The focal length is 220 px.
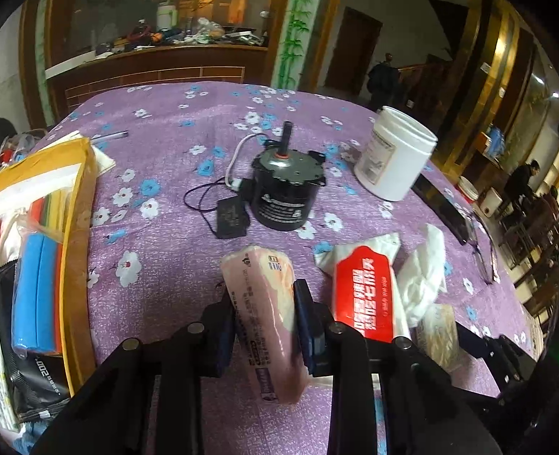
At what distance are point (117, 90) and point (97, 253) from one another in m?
0.524

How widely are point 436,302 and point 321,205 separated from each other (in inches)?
6.59

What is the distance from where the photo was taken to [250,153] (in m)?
0.269

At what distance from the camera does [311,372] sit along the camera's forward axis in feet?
0.222

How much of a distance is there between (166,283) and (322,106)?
20.59 inches

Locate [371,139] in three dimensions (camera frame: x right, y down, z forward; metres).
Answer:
(0.120, -0.112, 0.252)

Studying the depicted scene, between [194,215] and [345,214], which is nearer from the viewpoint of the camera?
[194,215]

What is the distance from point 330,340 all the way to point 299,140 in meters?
0.310

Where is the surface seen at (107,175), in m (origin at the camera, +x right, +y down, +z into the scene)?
(-0.199, -0.061, 0.196)

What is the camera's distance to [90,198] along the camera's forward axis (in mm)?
152

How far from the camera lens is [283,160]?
178mm

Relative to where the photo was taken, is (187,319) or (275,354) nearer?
(275,354)

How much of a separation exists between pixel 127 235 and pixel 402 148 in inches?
11.62

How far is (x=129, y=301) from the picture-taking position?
12.3 centimetres

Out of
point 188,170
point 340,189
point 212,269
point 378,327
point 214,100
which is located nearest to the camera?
point 378,327

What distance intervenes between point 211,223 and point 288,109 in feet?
1.159

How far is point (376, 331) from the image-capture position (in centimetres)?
12.0

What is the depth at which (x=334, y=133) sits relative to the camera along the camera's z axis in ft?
1.281

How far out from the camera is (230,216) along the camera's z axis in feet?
0.576

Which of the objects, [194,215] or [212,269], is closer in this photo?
[212,269]

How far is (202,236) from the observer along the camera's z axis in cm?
17.7

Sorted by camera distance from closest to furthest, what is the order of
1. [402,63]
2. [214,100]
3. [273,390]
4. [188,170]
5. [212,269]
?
[273,390] → [212,269] → [188,170] → [214,100] → [402,63]

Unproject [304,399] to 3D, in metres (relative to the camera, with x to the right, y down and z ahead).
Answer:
(0.018, 0.111, 0.111)
